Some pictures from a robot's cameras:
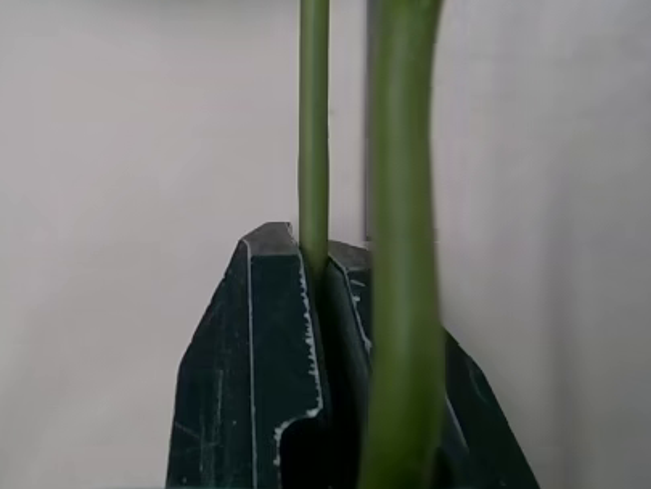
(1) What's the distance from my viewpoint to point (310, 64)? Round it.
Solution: 8 centimeters
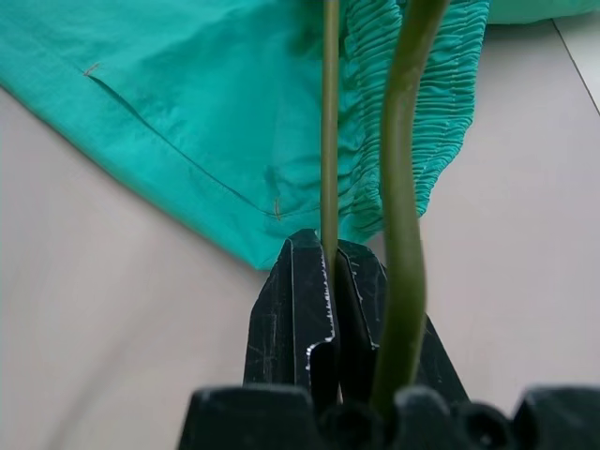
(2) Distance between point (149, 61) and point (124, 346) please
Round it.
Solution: 14 centimeters
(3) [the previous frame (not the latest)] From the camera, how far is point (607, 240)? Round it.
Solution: 10 centimeters
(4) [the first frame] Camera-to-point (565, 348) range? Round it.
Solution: 10 centimeters
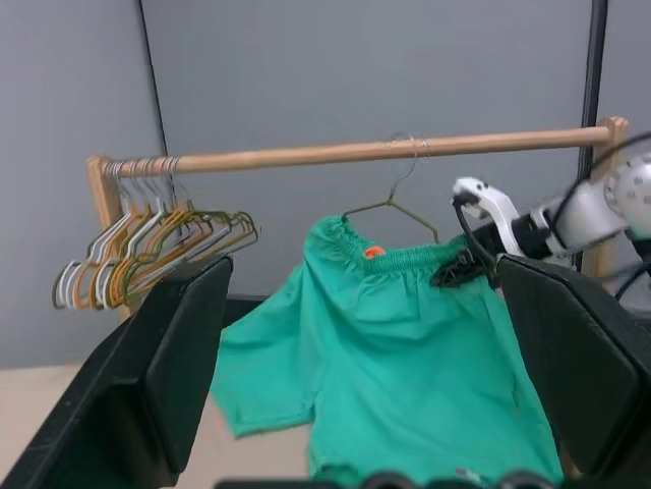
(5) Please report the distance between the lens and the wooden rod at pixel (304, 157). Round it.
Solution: 58 centimeters
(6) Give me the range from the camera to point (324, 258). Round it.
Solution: 52 centimeters
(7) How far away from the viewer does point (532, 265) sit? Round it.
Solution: 9 centimeters
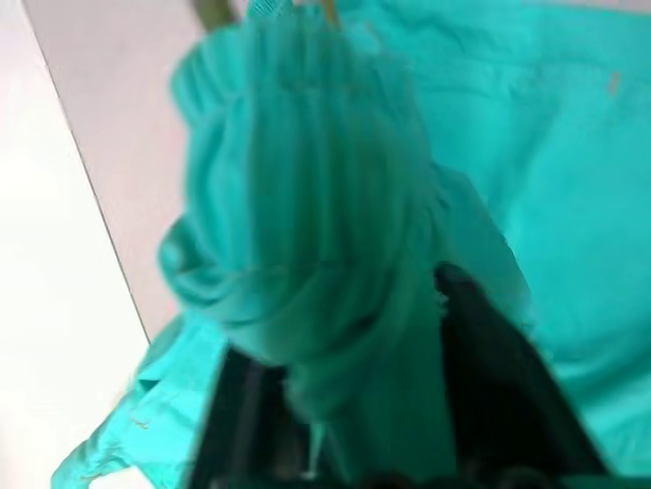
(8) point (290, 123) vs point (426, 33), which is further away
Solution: Point (426, 33)
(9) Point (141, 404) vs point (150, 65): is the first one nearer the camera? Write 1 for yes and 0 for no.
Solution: 1
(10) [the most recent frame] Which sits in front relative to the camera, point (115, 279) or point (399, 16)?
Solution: Point (399, 16)
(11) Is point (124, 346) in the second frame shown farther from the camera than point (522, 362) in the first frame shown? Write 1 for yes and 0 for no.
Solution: 1
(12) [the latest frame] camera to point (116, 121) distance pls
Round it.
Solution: 30 centimeters
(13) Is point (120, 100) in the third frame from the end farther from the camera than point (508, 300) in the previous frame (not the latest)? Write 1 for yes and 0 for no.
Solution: 1
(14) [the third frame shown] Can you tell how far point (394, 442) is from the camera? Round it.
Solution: 42 centimeters
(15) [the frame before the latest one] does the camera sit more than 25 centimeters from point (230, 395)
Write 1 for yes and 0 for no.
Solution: 1
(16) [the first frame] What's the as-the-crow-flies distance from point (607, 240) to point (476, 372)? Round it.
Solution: 5 centimeters
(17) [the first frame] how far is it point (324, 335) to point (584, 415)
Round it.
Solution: 5 centimeters
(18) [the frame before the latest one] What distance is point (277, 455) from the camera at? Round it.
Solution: 43 centimeters
